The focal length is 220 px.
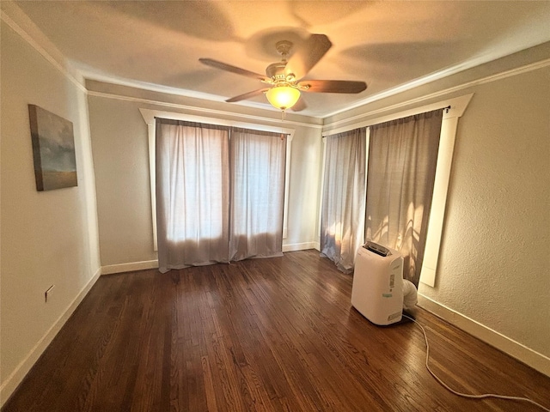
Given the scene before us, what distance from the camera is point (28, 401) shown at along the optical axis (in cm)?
134

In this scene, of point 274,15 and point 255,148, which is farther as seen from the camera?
point 255,148

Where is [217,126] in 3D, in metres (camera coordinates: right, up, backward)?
(-0.83, 1.15, -3.21)

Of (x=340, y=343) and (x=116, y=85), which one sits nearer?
(x=340, y=343)

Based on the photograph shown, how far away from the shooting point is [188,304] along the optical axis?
240 centimetres

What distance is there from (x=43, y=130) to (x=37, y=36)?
2.32 ft

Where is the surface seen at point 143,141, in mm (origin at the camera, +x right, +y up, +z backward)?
(-1727, 850, -2902)

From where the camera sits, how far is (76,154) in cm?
230

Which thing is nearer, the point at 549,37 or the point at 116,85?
the point at 549,37

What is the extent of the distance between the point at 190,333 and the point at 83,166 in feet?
7.11

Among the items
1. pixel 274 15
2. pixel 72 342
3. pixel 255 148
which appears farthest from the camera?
pixel 255 148

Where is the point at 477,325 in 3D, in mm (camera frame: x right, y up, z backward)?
(1849, -1095, -2025)

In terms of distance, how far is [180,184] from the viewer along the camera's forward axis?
3094 millimetres

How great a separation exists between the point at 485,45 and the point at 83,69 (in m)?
3.69

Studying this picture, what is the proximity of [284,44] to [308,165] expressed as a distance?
2436mm

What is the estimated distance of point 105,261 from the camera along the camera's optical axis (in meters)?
2.93

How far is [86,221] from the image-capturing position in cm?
251

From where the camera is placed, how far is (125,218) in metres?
2.96

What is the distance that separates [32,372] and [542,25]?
415 cm

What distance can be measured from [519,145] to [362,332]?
6.64 feet

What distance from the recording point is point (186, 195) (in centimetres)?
314

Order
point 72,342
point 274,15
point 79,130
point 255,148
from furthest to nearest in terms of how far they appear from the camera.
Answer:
point 255,148
point 79,130
point 72,342
point 274,15

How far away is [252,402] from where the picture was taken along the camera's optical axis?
1390mm
